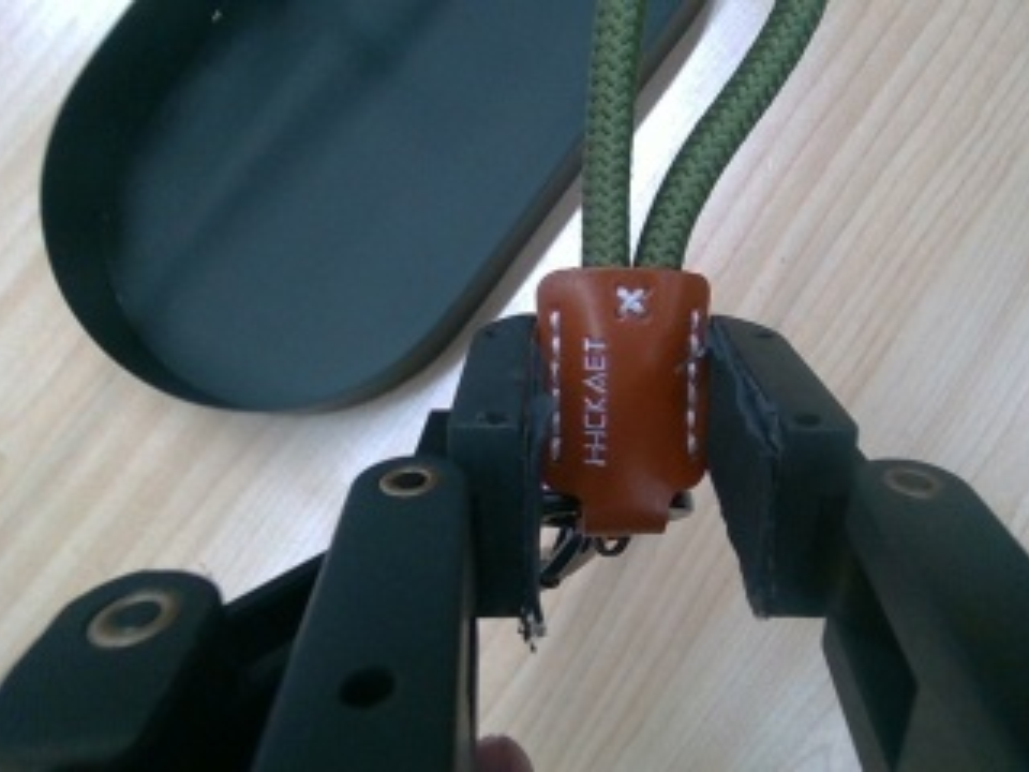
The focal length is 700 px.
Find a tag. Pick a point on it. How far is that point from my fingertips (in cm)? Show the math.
Where the fingertips would meet: pixel (609, 356), depth: about 10.8 cm
Tag: pixel (619, 313), depth: about 9.2 cm
Forward = object depth - fingertip depth = 9.2 - 10.8 = -1.6 cm
Right of the fingertips: about 0.1 cm
Down from the fingertips: about -0.5 cm
Distance = sqrt(forward^2 + right^2 + down^2) = sqrt((-1.6)^2 + 0.1^2 + (-0.5)^2) = 1.7 cm
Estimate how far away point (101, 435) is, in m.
0.254
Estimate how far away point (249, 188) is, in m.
0.261
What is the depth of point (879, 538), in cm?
6.7
